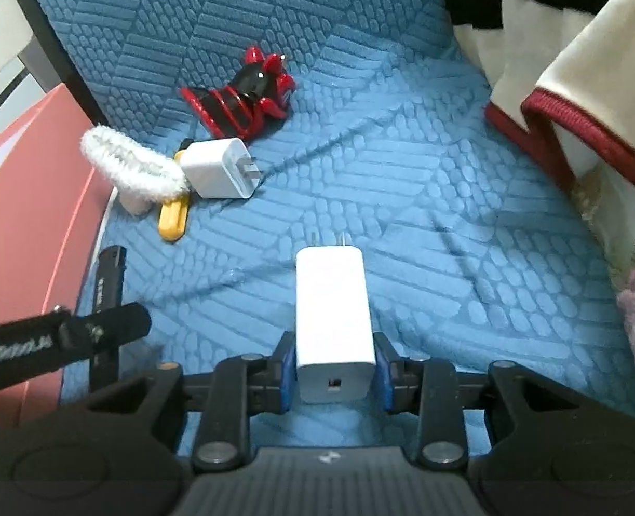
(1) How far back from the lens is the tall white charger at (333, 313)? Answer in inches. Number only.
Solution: 5.1
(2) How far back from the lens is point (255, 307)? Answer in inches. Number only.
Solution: 8.5
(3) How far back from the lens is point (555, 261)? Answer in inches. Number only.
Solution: 6.8
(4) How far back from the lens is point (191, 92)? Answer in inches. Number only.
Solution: 10.6
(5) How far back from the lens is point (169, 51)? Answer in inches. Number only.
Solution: 12.1
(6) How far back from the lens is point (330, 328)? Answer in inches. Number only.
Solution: 5.0
